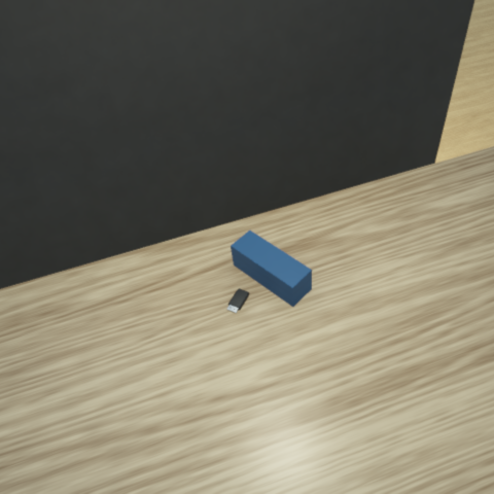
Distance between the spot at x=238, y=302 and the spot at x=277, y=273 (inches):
4
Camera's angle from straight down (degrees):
42
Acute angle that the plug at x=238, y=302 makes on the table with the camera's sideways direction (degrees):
62
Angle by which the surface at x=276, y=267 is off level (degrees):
0
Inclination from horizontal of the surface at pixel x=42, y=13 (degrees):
90
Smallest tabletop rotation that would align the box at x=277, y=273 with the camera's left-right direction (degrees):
44
